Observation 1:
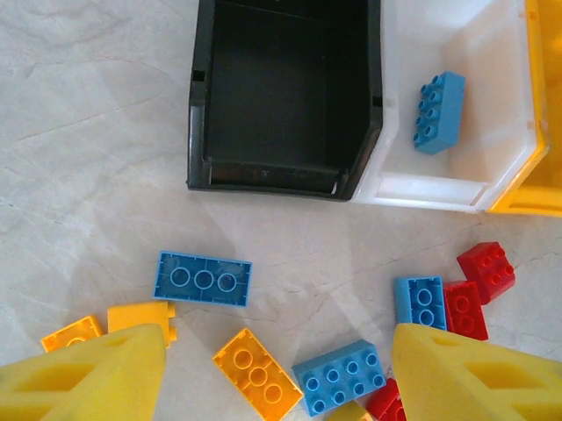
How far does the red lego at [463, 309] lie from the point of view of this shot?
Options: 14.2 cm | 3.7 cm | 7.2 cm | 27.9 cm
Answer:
27.9 cm
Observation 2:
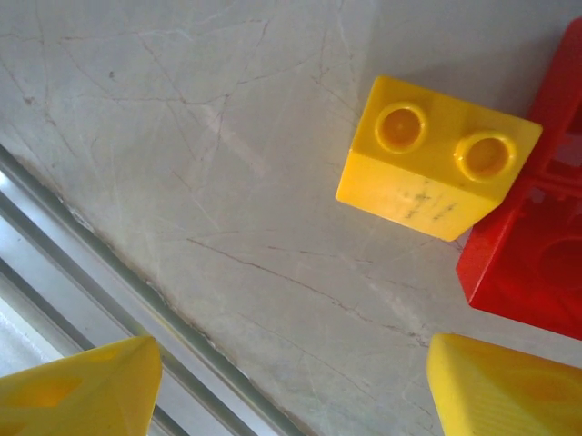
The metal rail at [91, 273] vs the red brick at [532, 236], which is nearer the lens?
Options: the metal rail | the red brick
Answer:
the red brick
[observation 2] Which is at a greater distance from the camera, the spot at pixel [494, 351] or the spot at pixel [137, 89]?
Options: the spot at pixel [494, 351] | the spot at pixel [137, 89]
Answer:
the spot at pixel [137, 89]
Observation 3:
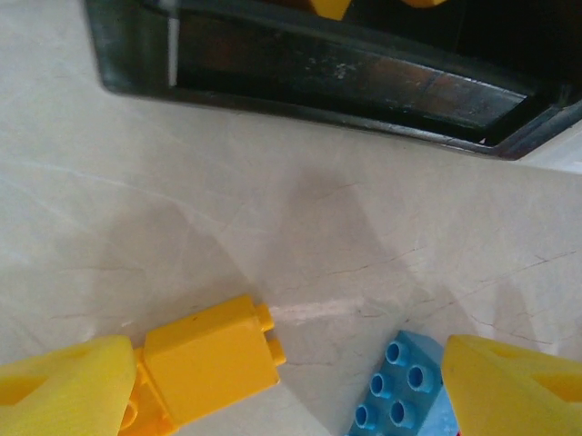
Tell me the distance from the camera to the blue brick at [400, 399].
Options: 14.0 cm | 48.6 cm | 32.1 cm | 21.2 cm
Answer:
14.0 cm
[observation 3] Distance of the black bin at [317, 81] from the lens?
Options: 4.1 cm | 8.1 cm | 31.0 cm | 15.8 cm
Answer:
8.1 cm
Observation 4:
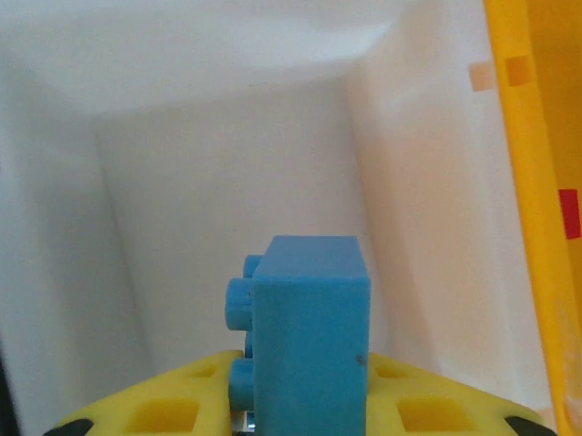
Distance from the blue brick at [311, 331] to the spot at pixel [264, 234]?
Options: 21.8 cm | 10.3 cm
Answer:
10.3 cm
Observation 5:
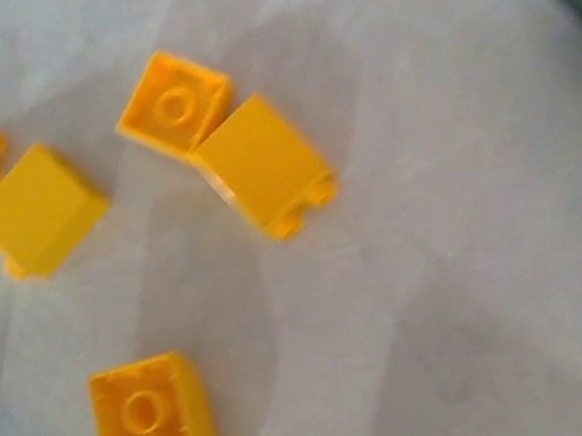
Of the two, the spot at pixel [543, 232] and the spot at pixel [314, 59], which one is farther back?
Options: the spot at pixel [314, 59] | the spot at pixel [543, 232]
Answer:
the spot at pixel [314, 59]
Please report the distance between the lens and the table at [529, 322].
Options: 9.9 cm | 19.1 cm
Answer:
19.1 cm
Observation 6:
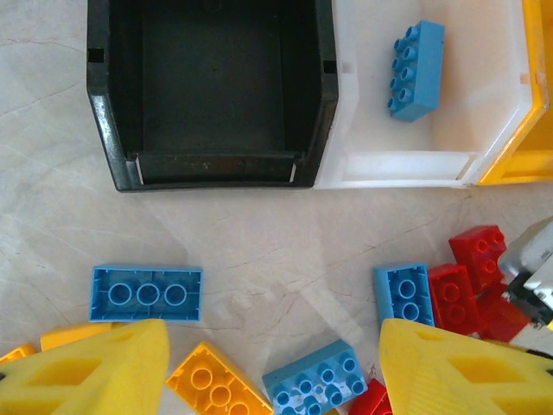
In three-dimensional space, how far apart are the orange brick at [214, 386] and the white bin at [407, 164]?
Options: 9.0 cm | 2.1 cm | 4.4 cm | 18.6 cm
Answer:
18.6 cm
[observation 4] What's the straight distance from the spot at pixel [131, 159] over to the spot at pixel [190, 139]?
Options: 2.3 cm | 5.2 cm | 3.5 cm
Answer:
2.3 cm
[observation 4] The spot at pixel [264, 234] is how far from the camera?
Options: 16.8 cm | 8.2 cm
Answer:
16.8 cm
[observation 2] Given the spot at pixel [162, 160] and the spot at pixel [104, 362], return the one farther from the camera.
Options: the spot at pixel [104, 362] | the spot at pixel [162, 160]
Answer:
the spot at pixel [162, 160]
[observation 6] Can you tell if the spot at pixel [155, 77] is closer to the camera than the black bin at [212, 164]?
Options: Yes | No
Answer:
No
